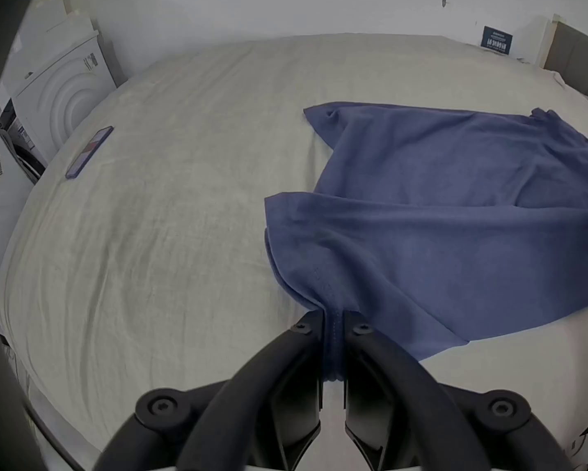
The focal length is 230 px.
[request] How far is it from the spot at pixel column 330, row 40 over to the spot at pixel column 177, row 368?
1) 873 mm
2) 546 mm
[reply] 1
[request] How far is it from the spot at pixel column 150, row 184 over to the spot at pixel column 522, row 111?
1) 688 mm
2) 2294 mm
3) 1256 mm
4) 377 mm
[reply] 1
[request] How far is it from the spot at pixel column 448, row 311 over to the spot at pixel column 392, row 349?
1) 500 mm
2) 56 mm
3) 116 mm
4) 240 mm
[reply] 3
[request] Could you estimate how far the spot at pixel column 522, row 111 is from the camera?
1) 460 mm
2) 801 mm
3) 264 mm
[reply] 3
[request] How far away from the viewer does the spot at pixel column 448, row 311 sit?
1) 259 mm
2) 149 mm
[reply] 2
